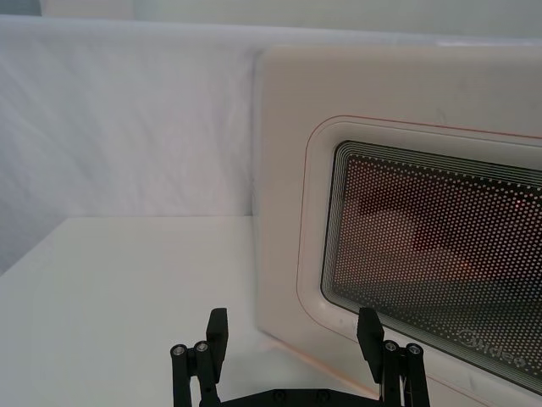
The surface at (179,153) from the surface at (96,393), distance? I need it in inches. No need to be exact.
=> 14 in
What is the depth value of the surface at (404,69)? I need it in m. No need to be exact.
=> 0.17 m from the camera.
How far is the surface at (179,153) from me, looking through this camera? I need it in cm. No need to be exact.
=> Looks like 53 cm.
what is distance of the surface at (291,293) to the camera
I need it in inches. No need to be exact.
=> 11 in, roughly.
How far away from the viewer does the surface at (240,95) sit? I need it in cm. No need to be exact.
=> About 50 cm from the camera.
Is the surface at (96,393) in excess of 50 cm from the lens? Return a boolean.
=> false
